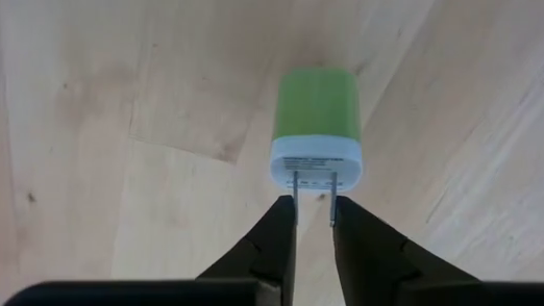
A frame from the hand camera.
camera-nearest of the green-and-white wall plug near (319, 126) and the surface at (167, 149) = The green-and-white wall plug near (319, 126)
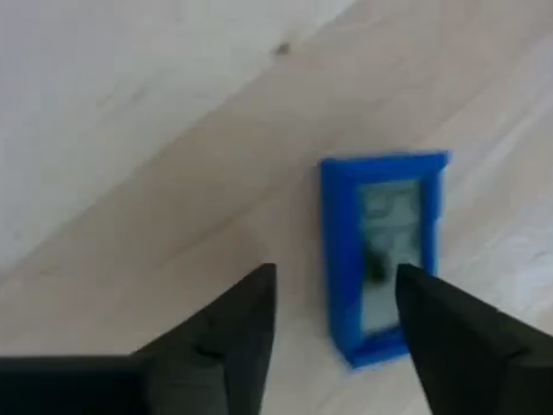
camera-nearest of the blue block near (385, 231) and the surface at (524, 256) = The blue block near (385, 231)
